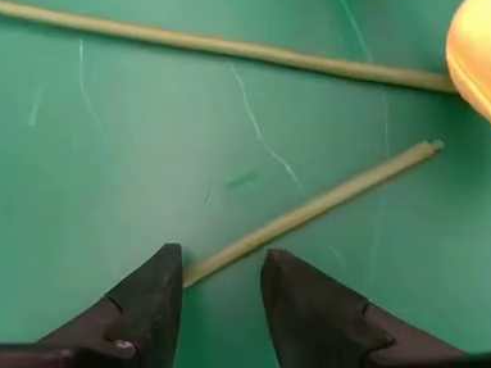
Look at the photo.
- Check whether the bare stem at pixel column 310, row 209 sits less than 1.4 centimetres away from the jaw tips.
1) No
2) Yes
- 1)
